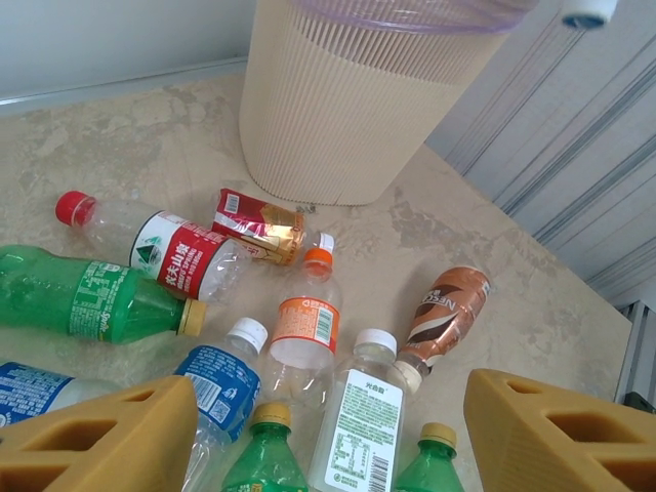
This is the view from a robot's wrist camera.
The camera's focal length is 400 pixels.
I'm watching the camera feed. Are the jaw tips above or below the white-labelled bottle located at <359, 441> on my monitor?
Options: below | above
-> above
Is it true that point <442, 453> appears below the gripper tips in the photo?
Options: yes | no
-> yes
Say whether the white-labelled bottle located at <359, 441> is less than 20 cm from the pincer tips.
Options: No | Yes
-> No
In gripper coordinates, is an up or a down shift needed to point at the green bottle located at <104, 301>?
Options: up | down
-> down
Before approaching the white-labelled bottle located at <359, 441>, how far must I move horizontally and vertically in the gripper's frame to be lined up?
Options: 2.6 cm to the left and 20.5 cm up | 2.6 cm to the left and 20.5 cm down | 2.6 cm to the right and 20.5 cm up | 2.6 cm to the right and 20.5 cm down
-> 2.6 cm to the right and 20.5 cm down
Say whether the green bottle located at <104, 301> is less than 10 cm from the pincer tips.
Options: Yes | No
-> No
